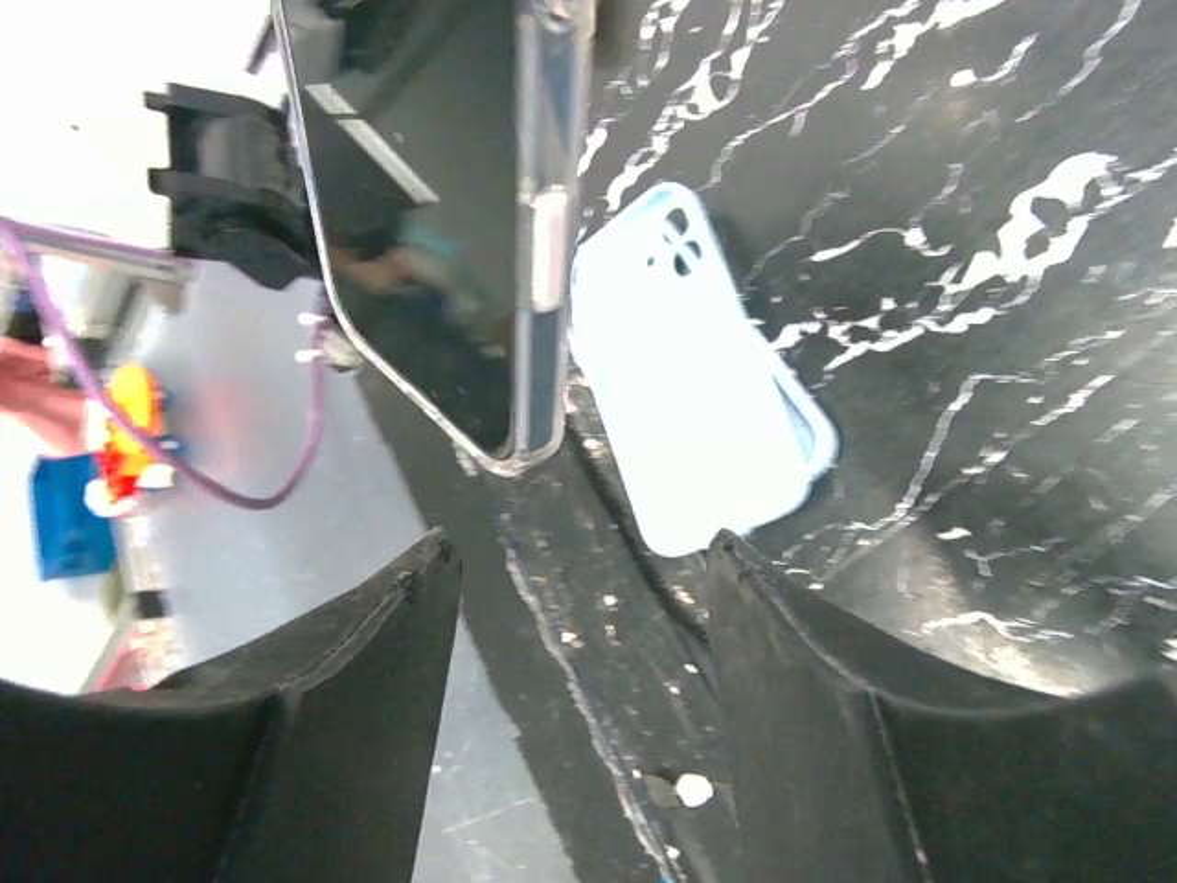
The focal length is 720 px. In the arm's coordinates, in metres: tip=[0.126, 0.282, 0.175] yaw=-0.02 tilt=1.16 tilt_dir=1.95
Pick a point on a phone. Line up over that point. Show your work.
Phone: pixel (401, 83)
Where the gripper would land: (874, 548)
Gap right in the picture ≈ 0.014 m, after correcting for the viewing angle (in raw pixels, the point is left of the landing spot)
Gap up in the picture ≈ 0.069 m
Picture right, in the arm's axes = (cos(yaw), sin(yaw)) = (cos(-0.02), sin(-0.02)) = (1.000, -0.020)
Picture up, in the arm's axes = (-sin(yaw), cos(yaw)) = (0.020, 1.000)
Move = gap right * picture right + gap up * picture up = 0.014 * (1.000, -0.020) + 0.069 * (0.020, 1.000) = (0.015, 0.069) m
New position = tip + move = (0.126, 0.282) + (0.015, 0.069) = (0.141, 0.351) m
Distance to move = sqrt(0.015^2 + 0.069^2) = 0.071 m
Lined up before moving (within 0.02 m)? 0.071 >= 0.02, so no
